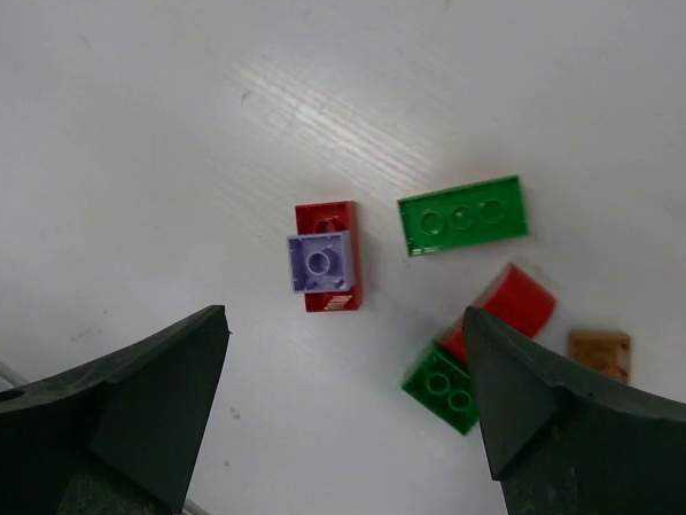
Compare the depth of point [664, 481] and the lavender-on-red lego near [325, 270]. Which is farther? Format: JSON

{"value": "lavender-on-red lego near [325, 270]"}

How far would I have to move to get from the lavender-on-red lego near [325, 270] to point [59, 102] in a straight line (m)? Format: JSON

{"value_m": 0.221}

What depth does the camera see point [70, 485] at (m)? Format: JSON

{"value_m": 0.072}

